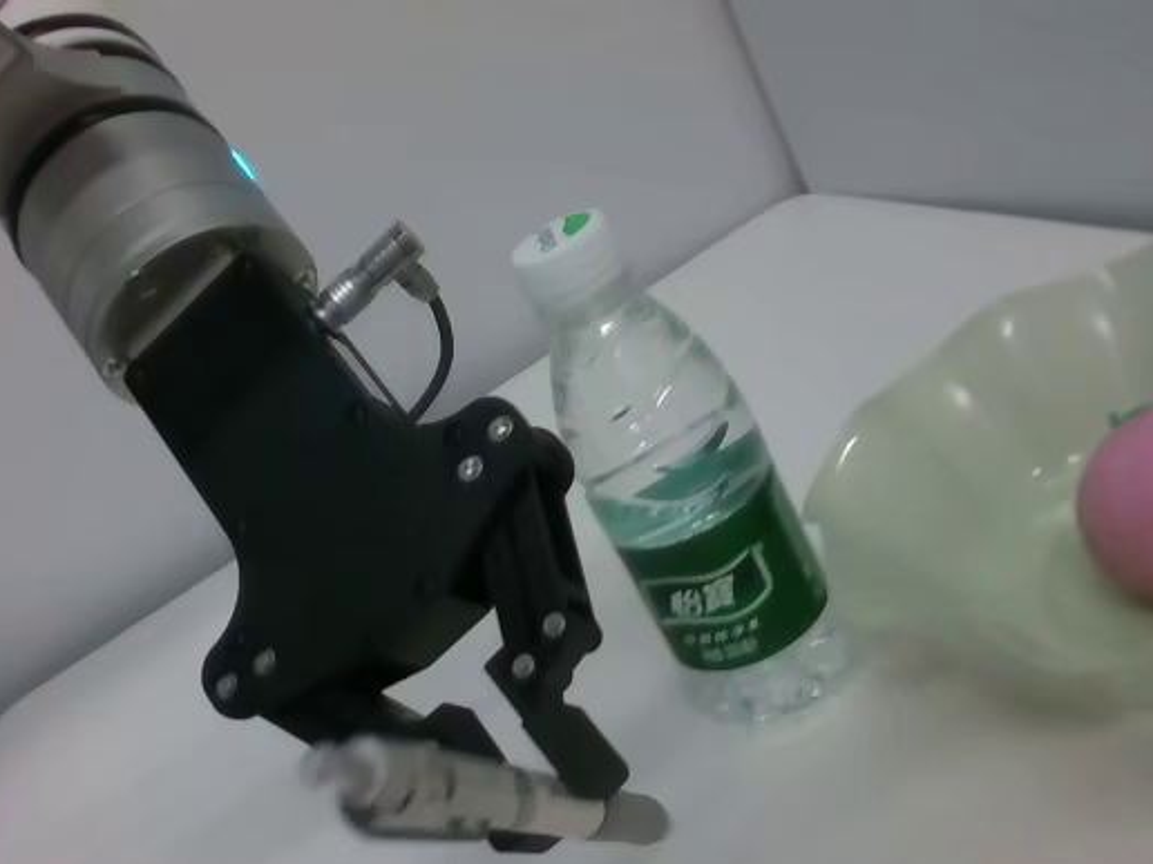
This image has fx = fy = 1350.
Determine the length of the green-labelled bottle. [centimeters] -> about 17.9 cm
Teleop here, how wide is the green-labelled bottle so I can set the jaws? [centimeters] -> about 5.9 cm
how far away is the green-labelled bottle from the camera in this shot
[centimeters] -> about 41.4 cm
